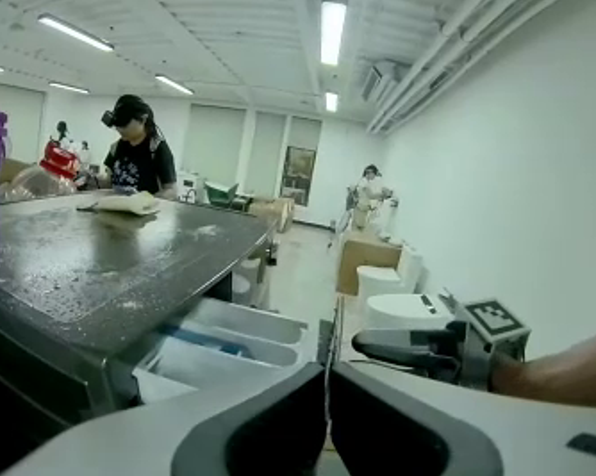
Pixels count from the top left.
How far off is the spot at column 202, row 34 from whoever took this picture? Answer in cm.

approximately 301.3 cm

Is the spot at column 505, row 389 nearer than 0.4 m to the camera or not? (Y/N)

Y

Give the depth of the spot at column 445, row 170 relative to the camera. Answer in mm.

approximately 2438 mm

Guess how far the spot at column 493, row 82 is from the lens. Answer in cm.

approximately 166.1 cm

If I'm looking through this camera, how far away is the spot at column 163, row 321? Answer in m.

approximately 0.216 m

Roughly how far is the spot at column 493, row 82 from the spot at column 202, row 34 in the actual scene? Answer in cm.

approximately 345.5 cm

